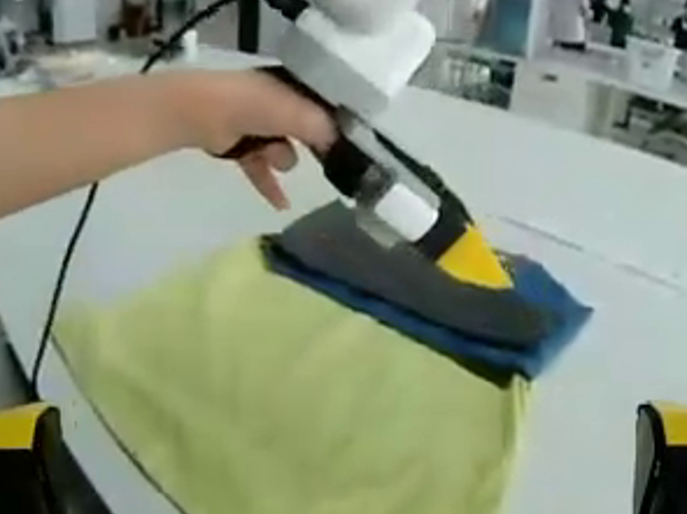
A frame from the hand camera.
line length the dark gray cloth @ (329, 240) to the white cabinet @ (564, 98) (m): 2.19
